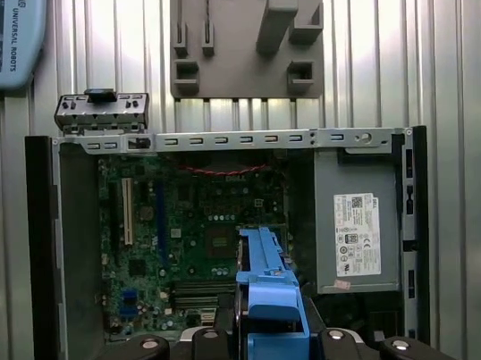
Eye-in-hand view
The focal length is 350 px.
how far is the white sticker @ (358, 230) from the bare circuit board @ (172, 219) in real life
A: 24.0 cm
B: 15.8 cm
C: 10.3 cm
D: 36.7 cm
A
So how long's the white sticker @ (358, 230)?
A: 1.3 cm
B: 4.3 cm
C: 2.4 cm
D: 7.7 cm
D
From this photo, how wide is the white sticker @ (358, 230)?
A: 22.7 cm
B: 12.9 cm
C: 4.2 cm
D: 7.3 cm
C
